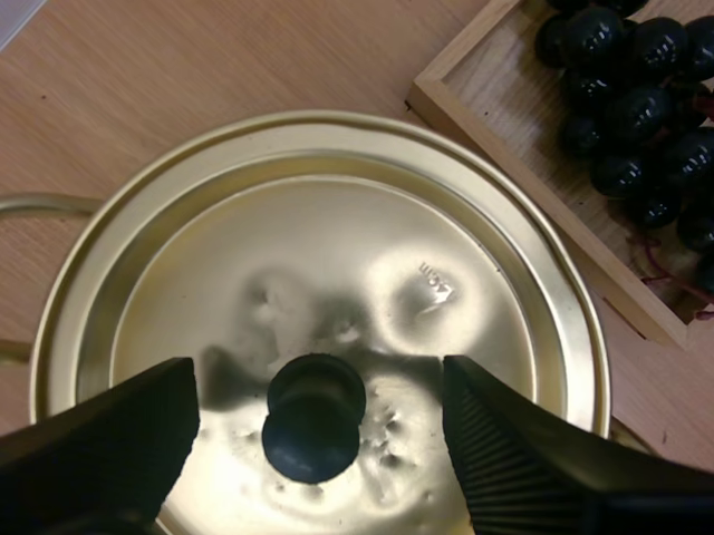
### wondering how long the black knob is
3.4 cm end to end.

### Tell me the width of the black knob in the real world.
Roughly 2.2 cm.

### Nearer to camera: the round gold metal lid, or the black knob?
The black knob, by the look of it.

